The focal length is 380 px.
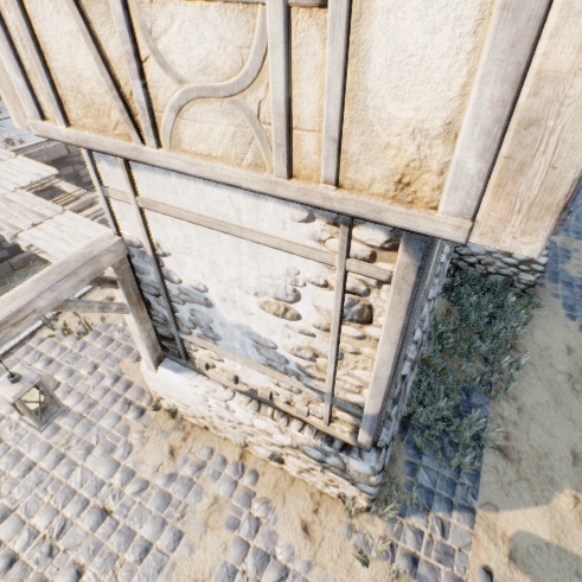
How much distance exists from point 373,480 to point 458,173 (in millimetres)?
3484

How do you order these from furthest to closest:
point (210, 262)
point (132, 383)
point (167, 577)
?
point (132, 383) → point (167, 577) → point (210, 262)

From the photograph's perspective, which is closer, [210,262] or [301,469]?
[210,262]

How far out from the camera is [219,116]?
2222 mm

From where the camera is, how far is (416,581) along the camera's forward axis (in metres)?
4.22

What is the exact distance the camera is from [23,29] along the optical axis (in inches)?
96.8

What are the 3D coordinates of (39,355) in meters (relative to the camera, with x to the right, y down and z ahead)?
(-4.20, 1.06, 6.50)

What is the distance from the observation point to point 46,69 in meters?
2.61

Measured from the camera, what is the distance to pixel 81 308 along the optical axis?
372 centimetres

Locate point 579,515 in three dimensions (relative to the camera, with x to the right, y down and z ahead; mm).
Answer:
(3481, 2693, 4638)

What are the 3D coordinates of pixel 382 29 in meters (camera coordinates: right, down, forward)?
(0.39, -1.12, 1.56)

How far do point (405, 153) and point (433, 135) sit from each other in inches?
6.0

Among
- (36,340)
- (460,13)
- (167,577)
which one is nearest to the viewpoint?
(460,13)

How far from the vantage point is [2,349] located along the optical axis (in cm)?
656

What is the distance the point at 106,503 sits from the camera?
484cm

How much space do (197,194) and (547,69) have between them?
2.37 meters

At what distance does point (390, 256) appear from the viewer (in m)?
2.52

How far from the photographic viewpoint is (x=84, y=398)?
19.3 ft

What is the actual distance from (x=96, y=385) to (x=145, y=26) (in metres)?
5.42

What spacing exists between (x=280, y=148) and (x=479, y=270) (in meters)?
6.63

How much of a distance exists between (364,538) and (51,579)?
345cm

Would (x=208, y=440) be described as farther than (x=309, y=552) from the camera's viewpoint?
Yes

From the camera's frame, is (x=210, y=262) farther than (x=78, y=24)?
Yes
